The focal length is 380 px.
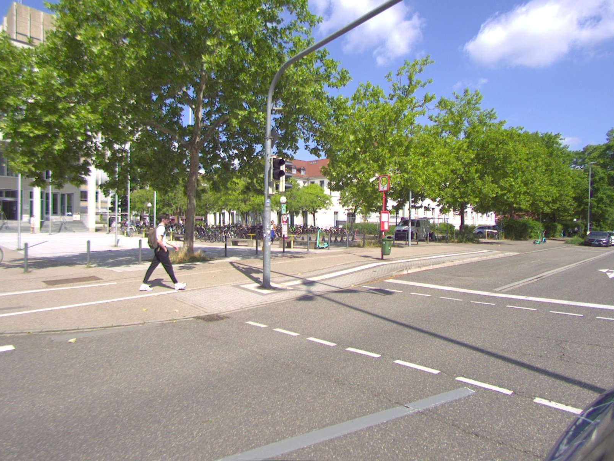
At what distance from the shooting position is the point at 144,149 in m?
16.9

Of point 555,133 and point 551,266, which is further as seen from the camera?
point 555,133

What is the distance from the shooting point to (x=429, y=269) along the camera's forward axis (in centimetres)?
1328

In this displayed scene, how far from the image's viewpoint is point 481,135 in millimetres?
30779

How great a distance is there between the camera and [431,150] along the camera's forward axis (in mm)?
22391

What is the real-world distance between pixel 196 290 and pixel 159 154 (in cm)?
805

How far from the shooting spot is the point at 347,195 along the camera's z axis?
4320cm

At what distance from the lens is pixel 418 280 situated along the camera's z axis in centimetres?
1109

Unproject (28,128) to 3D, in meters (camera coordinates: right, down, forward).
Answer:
(-7.15, -2.53, 9.29)

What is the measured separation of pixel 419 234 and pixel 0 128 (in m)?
31.3

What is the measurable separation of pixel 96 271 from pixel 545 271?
48.6 ft

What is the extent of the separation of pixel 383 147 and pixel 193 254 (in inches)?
502

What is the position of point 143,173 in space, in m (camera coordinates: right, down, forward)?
(-6.51, -2.17, 14.71)

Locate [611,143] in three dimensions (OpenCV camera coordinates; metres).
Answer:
(42.74, -11.80, 56.37)

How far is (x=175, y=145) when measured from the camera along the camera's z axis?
1582 centimetres

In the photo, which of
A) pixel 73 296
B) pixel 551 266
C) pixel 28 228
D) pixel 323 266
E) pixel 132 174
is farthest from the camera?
pixel 28 228

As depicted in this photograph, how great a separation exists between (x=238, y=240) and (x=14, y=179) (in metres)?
32.5

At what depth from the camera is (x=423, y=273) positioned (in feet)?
40.9

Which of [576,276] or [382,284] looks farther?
[576,276]

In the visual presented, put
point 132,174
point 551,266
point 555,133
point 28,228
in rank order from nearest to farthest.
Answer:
point 132,174, point 551,266, point 28,228, point 555,133

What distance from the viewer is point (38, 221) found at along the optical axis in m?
38.7

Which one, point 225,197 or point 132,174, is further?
point 225,197

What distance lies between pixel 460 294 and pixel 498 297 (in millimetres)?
760
